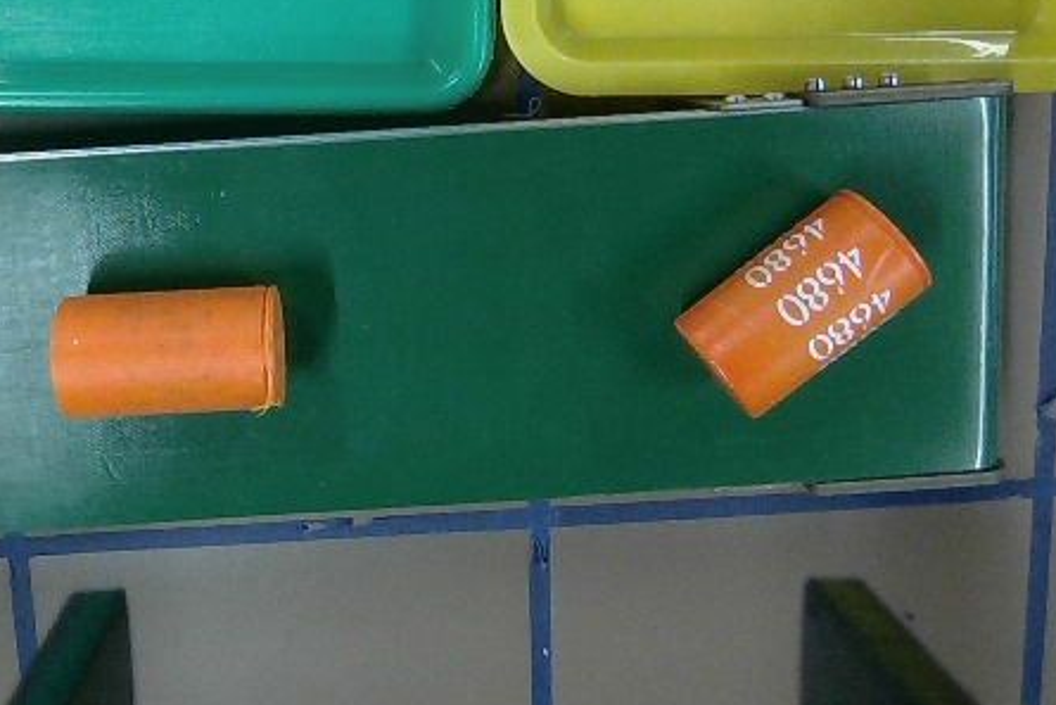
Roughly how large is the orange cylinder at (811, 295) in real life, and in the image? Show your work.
Physical size ≈ 8.5 cm
Edge pixels: (713, 371), (897, 229)
Size in the image = √((897 - 713)² + (371 - 229)²) = 232 px
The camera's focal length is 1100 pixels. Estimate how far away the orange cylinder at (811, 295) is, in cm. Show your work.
Depth = focal length · physical size / size in the image = 1100 · 8.5 / 232 = 40.3 cm
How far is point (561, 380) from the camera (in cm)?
43.2
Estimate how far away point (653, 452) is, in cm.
43.6
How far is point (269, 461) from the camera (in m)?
0.44
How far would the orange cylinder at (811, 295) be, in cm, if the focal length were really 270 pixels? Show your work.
Depth = focal length · physical size / size in the image = 270 · 8.5 / 232 = 9.9 cm
